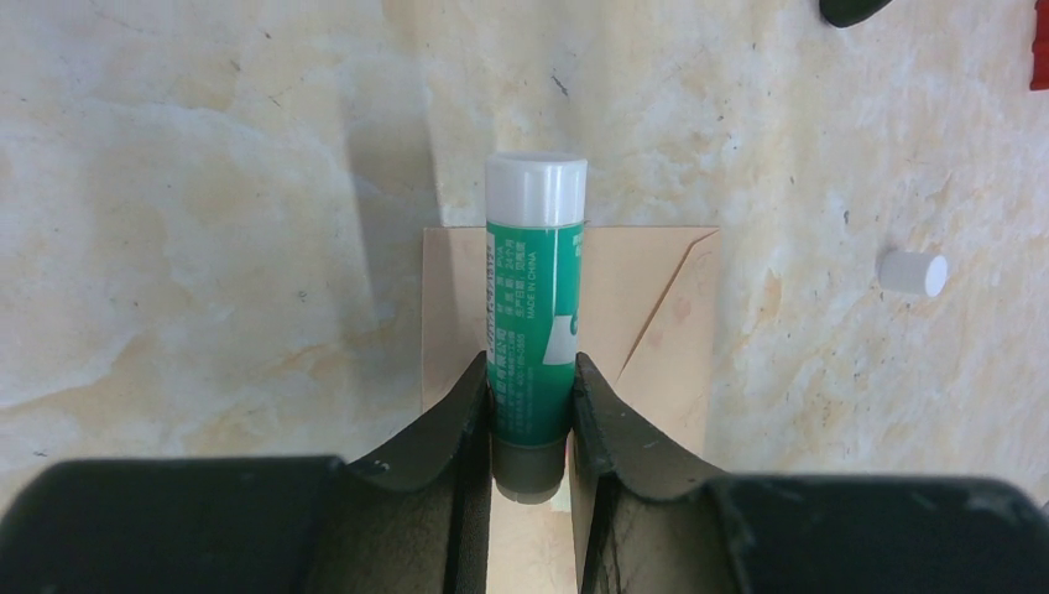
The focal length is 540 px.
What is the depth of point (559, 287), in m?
0.103
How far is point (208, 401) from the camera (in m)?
0.119
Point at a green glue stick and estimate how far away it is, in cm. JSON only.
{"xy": [533, 180], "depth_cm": 9.5}
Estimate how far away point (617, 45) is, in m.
0.157
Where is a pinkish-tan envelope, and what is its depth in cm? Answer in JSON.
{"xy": [650, 265], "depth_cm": 17.9}
